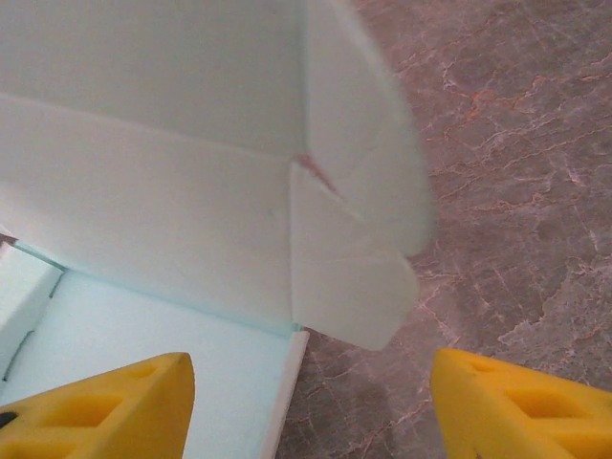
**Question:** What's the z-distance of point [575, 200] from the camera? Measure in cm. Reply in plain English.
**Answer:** From the lens, point [575, 200] is about 22.6cm away.

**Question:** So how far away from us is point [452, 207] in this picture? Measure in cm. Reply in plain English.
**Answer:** The range from the camera to point [452, 207] is 22.6cm.

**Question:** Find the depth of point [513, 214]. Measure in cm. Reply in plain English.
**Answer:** The camera is separated from point [513, 214] by 22.3cm.

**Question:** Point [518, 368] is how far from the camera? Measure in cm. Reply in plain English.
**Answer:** The picture puts point [518, 368] at a depth of 7.8cm.

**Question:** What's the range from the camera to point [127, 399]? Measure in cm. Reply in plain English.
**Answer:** Point [127, 399] has a depth from the camera of 6.9cm.

